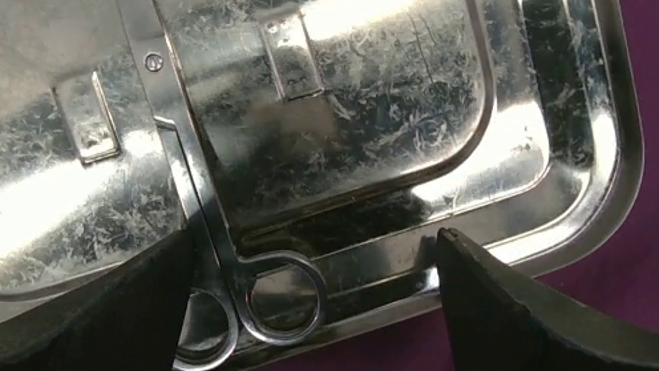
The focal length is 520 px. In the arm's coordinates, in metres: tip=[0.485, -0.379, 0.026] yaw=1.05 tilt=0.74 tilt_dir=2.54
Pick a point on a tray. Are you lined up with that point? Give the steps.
Tray: at (549, 93)
Spot straight below the gripper: (316, 235)
Gap right in the picture ≈ 0.070 m
Gap up in the picture ≈ 0.041 m
Picture right, in the arm's axes = (cos(yaw), sin(yaw)) = (cos(1.05), sin(1.05)) = (0.498, 0.867)
Picture up, in the arm's axes = (-sin(yaw), cos(yaw)) = (-0.867, 0.498)
Move = gap right × picture right + gap up × picture up = 0.070 × (0.498, 0.867) + 0.041 × (-0.867, 0.498) = (-0.001, 0.081) m
New position = tip + move = (0.485, -0.379) + (-0.001, 0.081) = (0.484, -0.298) m
Length of the move = √((-0.001)² + 0.081²) = 0.081 m
Lined up (within 0.02 m)? 0.081 ≥ 0.02, so no
